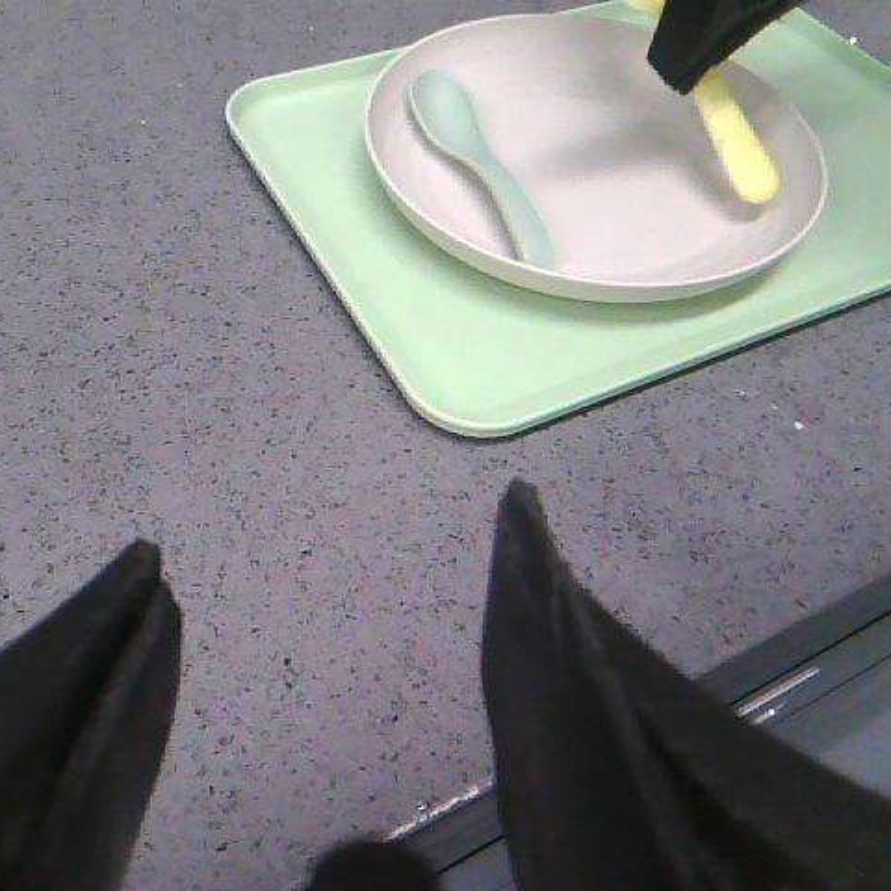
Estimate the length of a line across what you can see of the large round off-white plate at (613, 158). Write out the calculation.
True size ≈ 21.8 cm
Edge pixels: (366, 110), (819, 209)
Size in the image = √((819 − 366)² + (209 − 110)²) = 464 px
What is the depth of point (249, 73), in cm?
53.0
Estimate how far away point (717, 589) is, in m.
0.324
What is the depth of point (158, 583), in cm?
10.9
